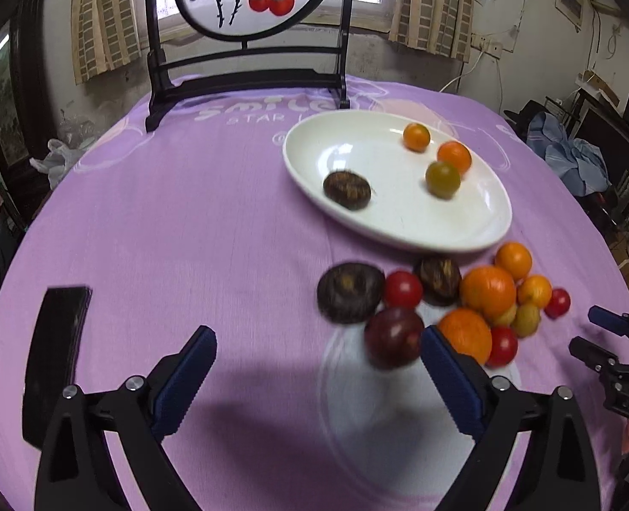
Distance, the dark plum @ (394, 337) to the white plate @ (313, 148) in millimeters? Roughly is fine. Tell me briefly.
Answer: Estimated: 230 mm.
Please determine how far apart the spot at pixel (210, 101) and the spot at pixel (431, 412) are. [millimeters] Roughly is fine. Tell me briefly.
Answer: Roughly 559 mm.
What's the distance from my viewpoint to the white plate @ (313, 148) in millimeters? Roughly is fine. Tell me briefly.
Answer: The white plate @ (313, 148) sits about 284 mm away.
